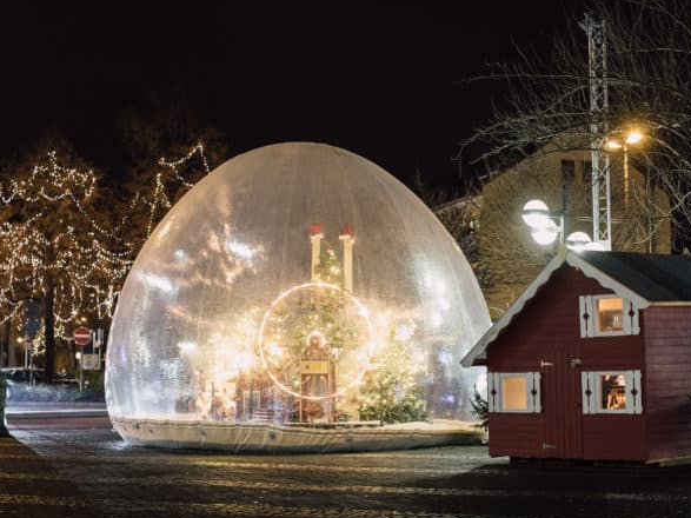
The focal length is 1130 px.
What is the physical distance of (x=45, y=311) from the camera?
47285 millimetres

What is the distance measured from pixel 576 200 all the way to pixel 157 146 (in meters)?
16.0

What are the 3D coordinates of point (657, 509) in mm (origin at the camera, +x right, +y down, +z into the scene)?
(3093, 2481, 11093)

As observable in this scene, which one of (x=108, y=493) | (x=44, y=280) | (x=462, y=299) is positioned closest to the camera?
(x=108, y=493)

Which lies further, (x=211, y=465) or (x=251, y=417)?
(x=251, y=417)

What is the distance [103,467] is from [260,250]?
20.0 feet

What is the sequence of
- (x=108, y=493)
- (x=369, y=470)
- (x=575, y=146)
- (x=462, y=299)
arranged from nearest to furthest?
(x=108, y=493), (x=369, y=470), (x=575, y=146), (x=462, y=299)

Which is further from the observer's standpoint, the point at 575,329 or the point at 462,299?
the point at 462,299

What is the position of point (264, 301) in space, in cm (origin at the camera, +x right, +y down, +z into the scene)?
(-152, 80, 2103)

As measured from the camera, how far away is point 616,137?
737 inches

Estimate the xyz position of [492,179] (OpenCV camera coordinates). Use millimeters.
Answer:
(5514, -2977, 42078)

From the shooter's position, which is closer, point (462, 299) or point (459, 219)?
point (462, 299)

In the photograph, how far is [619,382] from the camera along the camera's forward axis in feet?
54.8

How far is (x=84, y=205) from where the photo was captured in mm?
43790

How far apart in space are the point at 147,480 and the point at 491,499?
16.0 feet

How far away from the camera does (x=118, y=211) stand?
42.9 metres

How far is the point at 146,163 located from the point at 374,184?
21581 millimetres

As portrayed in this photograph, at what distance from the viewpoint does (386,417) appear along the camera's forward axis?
20.8 meters

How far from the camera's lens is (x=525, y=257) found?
37.9m

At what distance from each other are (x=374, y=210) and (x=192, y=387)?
501cm

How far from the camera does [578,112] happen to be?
59.4 feet

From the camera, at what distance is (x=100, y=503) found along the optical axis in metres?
12.1

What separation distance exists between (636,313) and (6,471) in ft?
30.9
